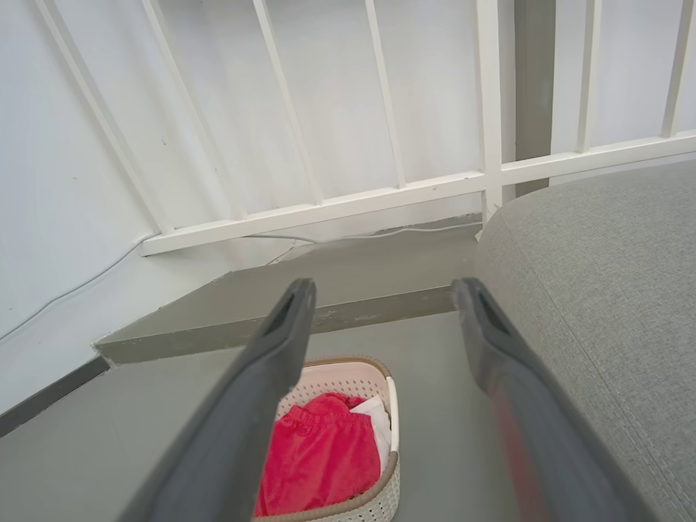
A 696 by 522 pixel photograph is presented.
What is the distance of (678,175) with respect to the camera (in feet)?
1.23

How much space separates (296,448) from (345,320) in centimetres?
33.8

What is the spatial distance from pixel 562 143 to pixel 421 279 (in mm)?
545

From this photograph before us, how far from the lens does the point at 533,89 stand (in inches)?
33.46

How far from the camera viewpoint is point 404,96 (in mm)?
913

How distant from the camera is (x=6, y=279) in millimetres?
764

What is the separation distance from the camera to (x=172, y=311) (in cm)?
95.4

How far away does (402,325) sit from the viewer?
2.594 feet

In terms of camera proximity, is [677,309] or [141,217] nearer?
[677,309]

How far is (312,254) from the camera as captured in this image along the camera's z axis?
3.428 feet

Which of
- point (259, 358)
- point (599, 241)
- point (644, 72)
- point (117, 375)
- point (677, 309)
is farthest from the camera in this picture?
point (117, 375)

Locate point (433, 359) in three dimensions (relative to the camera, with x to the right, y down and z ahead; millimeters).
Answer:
(168, 194, 687)

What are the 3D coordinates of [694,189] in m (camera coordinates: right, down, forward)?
(0.366, -0.076, 0.339)

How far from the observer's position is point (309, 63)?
0.89 meters

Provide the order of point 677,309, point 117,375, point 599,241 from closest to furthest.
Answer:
point 677,309 → point 599,241 → point 117,375

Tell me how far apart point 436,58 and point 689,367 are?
869mm

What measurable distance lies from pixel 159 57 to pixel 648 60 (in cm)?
107.7

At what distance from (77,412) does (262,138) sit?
0.80m

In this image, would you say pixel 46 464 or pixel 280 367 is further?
pixel 46 464

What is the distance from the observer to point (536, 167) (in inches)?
29.53

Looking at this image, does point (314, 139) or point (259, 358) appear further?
point (314, 139)

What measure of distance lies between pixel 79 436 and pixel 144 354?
0.21 metres

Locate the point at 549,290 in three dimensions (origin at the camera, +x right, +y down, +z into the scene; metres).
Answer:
(0.194, 0.028, 0.327)
